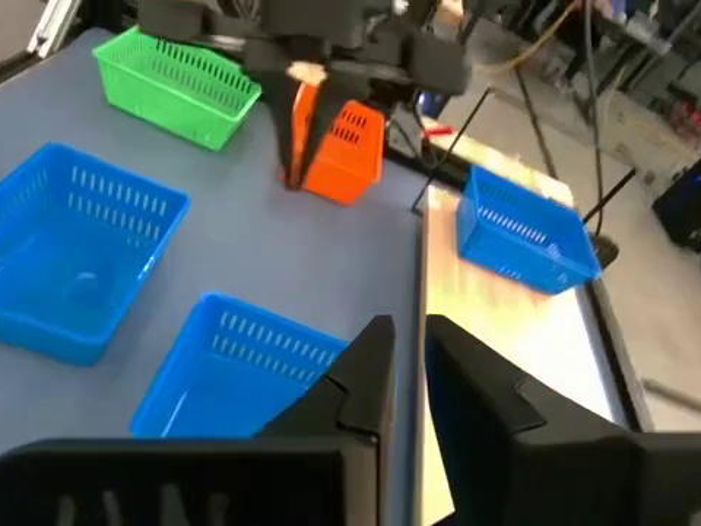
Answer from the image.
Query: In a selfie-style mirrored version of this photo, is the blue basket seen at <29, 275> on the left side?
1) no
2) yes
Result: 1
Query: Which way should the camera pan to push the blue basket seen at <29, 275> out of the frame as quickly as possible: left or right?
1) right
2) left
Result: 1
